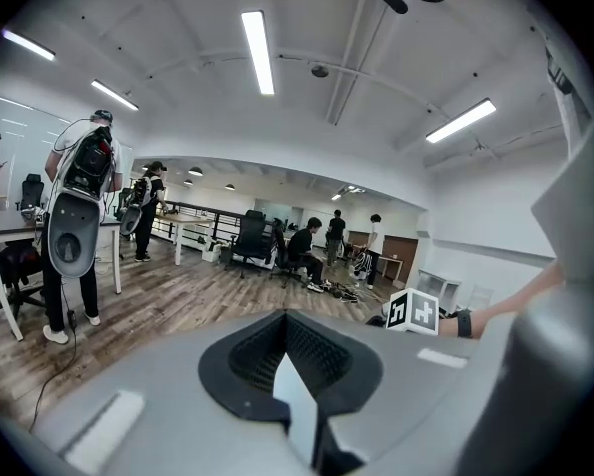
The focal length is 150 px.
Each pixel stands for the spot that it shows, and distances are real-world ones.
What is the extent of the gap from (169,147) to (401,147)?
18.417ft

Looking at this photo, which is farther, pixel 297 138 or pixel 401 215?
pixel 401 215

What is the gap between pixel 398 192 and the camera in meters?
3.078

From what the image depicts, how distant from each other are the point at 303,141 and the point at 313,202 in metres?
2.475

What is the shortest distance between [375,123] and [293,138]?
184.4cm

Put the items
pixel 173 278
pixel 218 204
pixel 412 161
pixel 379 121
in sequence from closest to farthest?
pixel 173 278
pixel 379 121
pixel 412 161
pixel 218 204

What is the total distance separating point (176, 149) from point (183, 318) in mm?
3873

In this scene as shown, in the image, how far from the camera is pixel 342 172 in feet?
9.794

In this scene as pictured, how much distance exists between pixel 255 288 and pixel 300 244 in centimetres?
105.3

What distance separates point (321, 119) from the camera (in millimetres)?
2814

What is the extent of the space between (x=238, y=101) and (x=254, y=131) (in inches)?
38.50

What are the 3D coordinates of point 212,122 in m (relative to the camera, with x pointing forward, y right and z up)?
(2.690, -1.939, 2.729)

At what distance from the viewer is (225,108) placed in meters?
2.641

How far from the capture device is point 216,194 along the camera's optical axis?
4.915m

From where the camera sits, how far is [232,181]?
15.882ft

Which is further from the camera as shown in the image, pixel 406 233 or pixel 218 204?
pixel 218 204

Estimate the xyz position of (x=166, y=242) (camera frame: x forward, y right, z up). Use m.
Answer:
(2.910, -3.142, -0.122)

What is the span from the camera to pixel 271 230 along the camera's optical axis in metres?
2.971

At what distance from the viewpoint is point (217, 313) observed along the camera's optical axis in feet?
4.443

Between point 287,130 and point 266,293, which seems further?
point 287,130

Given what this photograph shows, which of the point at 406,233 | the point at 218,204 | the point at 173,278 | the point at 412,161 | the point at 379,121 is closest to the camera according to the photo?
the point at 173,278

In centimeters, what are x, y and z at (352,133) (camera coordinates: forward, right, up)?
(289.2, 127.4, 232.5)

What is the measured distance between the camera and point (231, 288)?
6.368 feet
